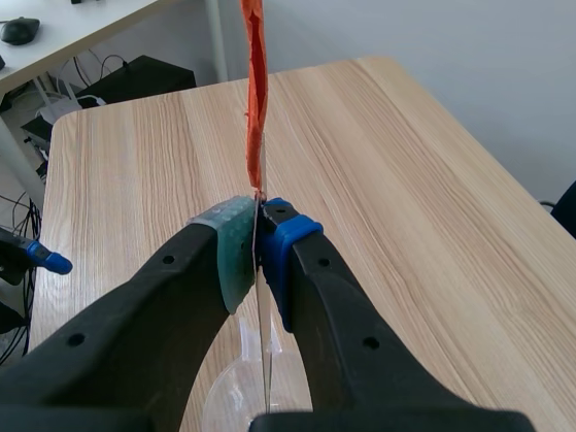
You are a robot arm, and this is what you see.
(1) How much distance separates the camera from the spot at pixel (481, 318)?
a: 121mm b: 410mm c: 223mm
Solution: b
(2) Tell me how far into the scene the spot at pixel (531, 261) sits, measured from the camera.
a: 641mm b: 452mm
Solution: b
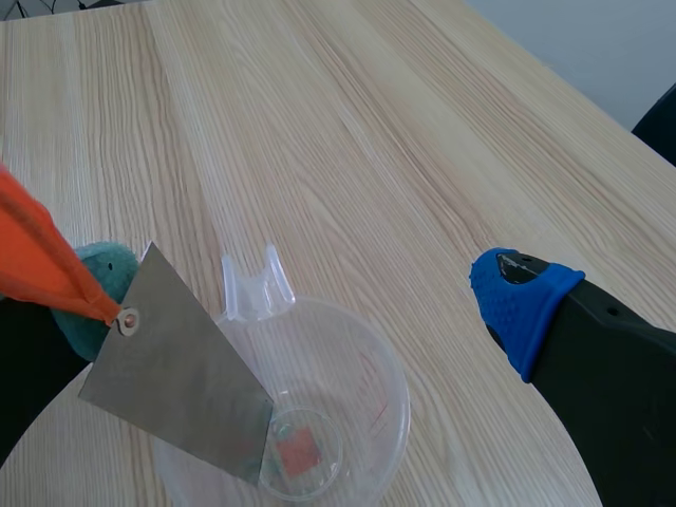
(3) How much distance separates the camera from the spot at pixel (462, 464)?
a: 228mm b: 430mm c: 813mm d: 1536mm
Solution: a
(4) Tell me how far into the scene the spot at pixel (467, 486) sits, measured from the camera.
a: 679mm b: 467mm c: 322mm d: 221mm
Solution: d
